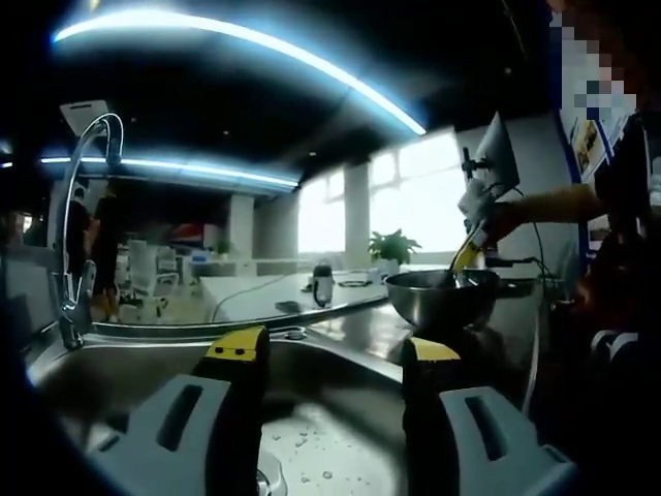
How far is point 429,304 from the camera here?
0.929 ft

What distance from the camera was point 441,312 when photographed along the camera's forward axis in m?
0.277

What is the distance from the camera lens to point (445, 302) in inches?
10.59

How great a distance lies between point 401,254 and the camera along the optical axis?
152.7 cm

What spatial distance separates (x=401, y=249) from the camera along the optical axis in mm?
1525
